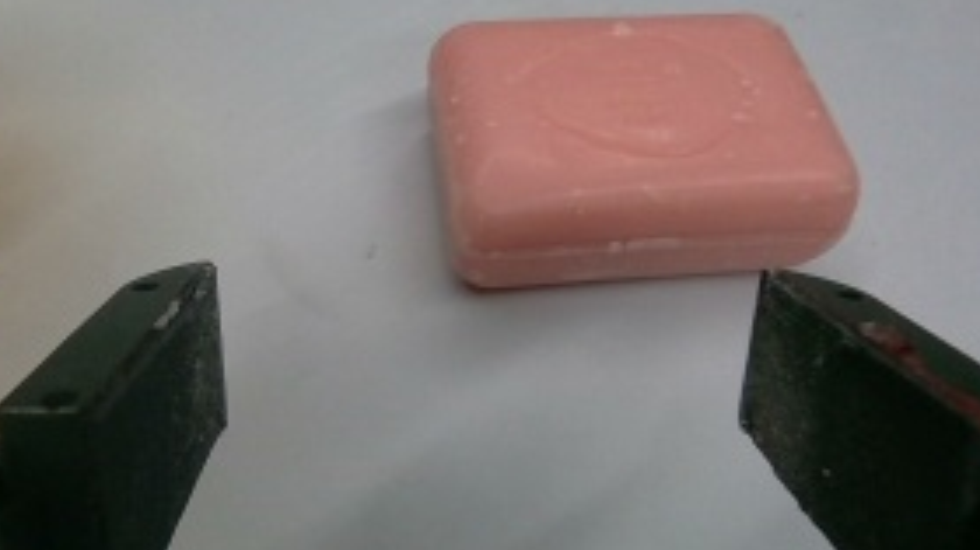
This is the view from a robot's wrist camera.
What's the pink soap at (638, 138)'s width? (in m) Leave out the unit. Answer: 0.075
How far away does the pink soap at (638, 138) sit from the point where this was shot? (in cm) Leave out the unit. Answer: 13.9
